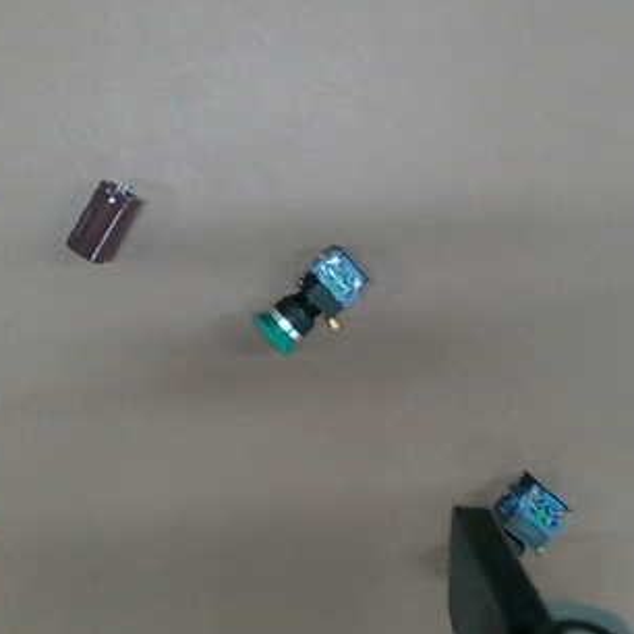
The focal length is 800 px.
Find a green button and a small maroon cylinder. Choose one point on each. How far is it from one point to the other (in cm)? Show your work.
Green button: pixel (305, 307), depth ~ 54.7 cm
Small maroon cylinder: pixel (104, 222), depth ~ 53.7 cm
Difference in the image plane ~ 14.6 cm
Depth difference = 54.7 - 53.7 = 1.0 cm
Straight-line distance = sqrt(difference in the image plane**2 + depth difference**2) = sqrt(14.6**2 + 1.0**2) = 14.6 cm
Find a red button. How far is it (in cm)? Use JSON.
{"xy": [533, 512], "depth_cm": 55.6}
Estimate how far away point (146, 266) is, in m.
0.564
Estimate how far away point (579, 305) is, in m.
0.570
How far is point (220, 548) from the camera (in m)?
0.585
